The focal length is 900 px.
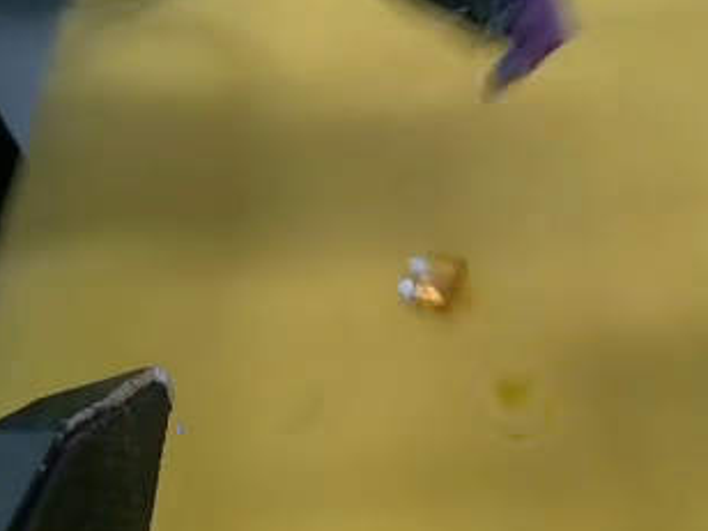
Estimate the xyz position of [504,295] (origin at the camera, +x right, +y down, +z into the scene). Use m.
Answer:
(0.047, 0.010, 0.280)

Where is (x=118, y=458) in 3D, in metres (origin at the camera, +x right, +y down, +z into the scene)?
(-0.023, 0.019, 0.086)

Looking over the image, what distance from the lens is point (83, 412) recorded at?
0.268 ft

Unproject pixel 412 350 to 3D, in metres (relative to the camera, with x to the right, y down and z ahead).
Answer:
(0.018, 0.026, 0.274)

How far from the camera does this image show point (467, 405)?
25.8 centimetres

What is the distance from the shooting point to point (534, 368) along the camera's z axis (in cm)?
26.1

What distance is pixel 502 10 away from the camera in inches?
5.32

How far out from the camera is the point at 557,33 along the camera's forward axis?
133mm

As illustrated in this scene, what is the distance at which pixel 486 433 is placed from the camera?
25.1cm

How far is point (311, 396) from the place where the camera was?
27.1 cm

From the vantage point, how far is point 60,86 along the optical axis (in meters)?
0.416

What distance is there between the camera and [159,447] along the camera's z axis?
0.333 feet
